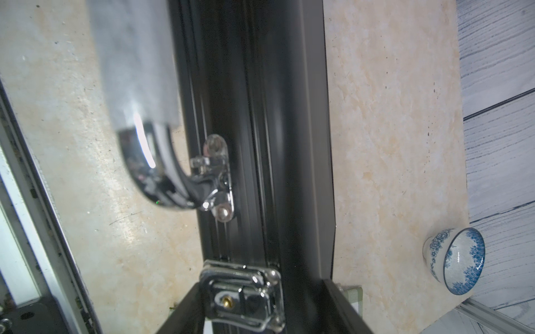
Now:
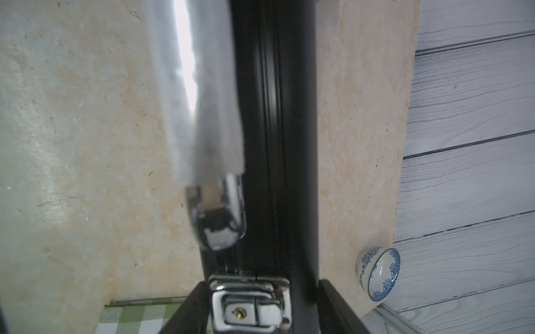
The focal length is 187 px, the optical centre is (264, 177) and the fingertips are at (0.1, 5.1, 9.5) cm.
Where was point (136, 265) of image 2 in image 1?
[190, 269]
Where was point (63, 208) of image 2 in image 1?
[128, 224]
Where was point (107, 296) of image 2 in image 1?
[170, 300]
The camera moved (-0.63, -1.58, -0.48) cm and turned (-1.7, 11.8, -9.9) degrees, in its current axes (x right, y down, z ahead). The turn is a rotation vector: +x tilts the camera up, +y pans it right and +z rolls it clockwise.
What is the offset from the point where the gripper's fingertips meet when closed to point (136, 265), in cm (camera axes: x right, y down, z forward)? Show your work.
Match in image 1: (190, 269)
Lens distortion: small
Without the rotation = (190, 269) rotated by (1.7, -11.8, 9.9) degrees = (126, 254)
Disparity in y = 254 - 265 = -11 px
Pixels from centre = 254 - 177 = 77 px
Depth = (focal length * move down - pixels from centre * move ahead) / disparity = (187 * (-1.58) - 77 * (-0.48)) / (-11) = (-295.46 - (-36.96)) / (-11) = -258.5 / (-11) = 23.5 cm
Right of the camera ~ -16.1 cm
Down from the camera ~ 10.2 cm
From the fingertips = (right, down, depth) - fingertips = (-16.1, 10.2, 23.5) - (0.1, 5.1, 9.5) = (-16.2, 5.1, 14.0) cm
If I closed now, would that point be between the fingertips? no
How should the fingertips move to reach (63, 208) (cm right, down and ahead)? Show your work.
Match in image 1: (128, 224)
Lens distortion: small, but non-square pixels can throw off triangulation
Depth by eye ~ 19.3 cm
Right of the camera ~ -20.8 cm
Down from the camera ~ 2.9 cm
From the fingertips = (right, down, depth) - fingertips = (-20.8, 2.9, 19.3) - (0.1, 5.1, 9.5) = (-20.9, -2.2, 9.8) cm
If I closed now, would that point be between the fingertips? no
